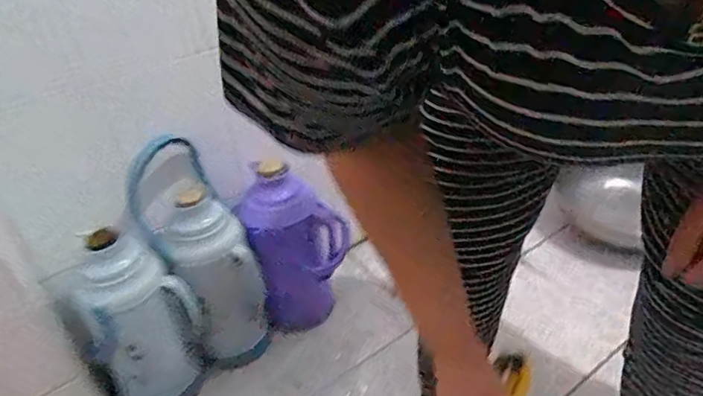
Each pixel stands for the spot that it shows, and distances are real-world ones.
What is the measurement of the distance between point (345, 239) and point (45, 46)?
581 mm

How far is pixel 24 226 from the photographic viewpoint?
0.689 meters

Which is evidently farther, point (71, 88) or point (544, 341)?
point (544, 341)

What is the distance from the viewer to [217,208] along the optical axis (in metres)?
0.904

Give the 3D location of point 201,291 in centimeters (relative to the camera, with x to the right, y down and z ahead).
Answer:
(-26.8, 16.7, 91.3)

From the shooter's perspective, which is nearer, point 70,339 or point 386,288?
point 70,339

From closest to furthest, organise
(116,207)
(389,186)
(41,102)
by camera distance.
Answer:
(389,186), (41,102), (116,207)

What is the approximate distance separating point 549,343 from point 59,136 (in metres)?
0.940

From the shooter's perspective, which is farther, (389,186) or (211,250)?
(211,250)

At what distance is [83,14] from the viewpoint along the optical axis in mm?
725

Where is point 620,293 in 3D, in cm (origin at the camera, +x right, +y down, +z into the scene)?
(54.3, 19.3, 103.0)

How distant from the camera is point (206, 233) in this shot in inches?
35.08

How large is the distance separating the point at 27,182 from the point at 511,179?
2.033 feet

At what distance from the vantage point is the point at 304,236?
96.9 centimetres

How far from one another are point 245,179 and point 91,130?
0.866 feet

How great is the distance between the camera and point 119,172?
823 mm

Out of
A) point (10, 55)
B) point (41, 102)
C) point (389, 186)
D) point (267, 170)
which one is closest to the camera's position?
point (389, 186)

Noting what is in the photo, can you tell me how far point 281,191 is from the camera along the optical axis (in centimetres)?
94.8

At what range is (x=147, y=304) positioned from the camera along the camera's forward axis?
843 mm

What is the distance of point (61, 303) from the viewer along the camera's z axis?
2.431 ft

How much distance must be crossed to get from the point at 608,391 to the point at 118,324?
2.764 feet

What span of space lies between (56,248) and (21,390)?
19.2cm

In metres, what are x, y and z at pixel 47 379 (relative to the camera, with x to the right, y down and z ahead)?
(-0.420, 0.250, 0.705)
